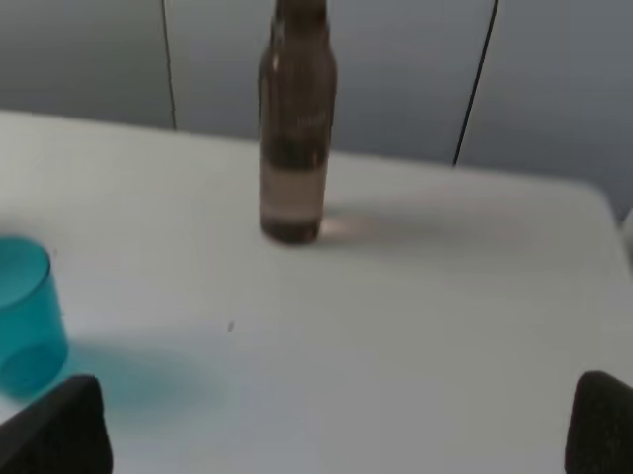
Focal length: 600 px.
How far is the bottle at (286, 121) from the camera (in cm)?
51.8
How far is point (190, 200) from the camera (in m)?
0.608
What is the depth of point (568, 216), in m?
0.658
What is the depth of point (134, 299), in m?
0.506
